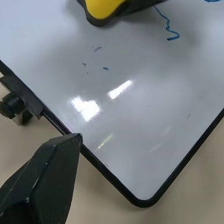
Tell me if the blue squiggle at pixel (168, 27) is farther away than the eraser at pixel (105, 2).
Yep

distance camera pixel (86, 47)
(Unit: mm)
156mm

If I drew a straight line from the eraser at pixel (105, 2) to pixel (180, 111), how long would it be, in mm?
89mm

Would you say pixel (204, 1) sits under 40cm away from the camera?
Yep

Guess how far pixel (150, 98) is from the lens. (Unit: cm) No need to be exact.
16cm

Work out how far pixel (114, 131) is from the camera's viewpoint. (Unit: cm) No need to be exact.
15cm

